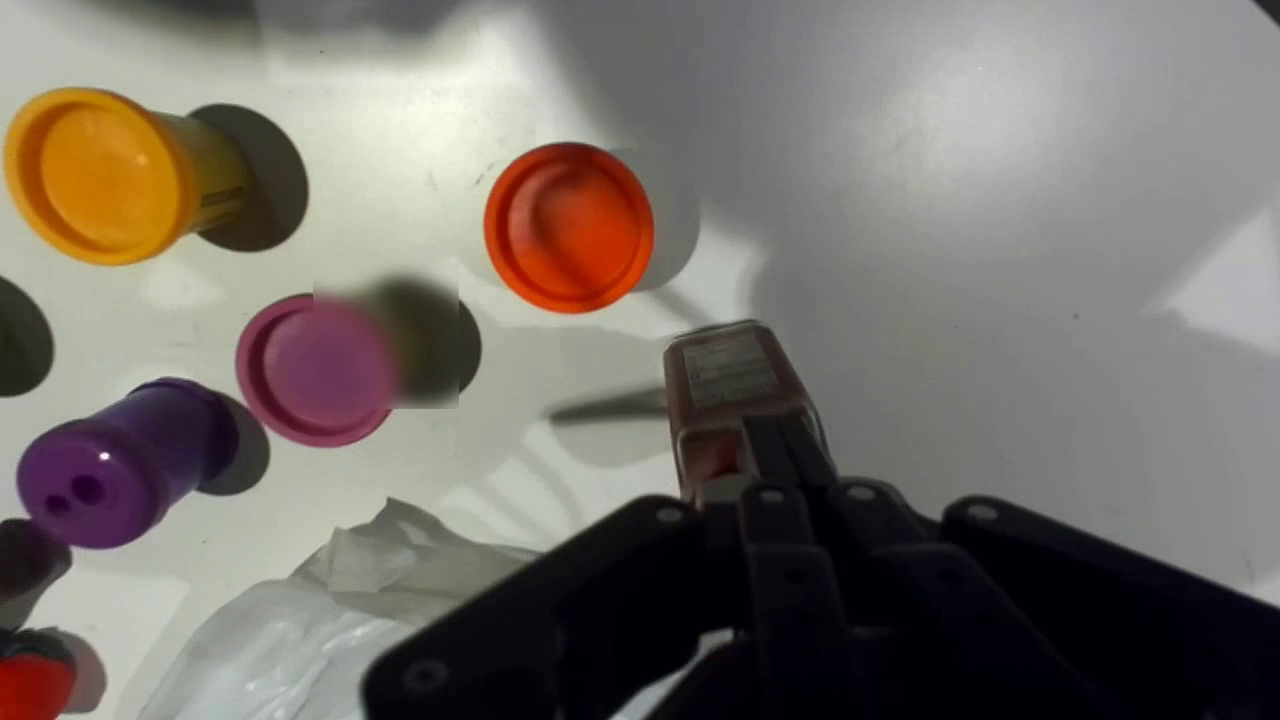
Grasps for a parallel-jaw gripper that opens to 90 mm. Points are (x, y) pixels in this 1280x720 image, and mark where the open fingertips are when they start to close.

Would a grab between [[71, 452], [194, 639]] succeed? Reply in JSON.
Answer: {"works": false, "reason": "finger_hits_object"}

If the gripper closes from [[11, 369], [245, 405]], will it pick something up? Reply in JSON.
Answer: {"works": false, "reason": "slips"}

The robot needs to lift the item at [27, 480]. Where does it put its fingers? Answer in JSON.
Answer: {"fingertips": [[73, 382], [202, 525]]}

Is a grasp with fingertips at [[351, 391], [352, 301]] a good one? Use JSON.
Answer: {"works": false, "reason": "too_narrow"}

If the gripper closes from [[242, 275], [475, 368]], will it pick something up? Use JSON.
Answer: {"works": true}

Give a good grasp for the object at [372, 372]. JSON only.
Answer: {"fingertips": [[279, 265], [419, 425]]}

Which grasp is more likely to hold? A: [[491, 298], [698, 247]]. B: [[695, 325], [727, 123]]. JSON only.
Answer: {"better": "A", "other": "misses"}

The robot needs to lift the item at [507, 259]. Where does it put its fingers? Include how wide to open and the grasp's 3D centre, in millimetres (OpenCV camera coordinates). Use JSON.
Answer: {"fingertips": [[489, 145], [664, 285]], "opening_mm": 73, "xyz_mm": [-22, -49, 244]}

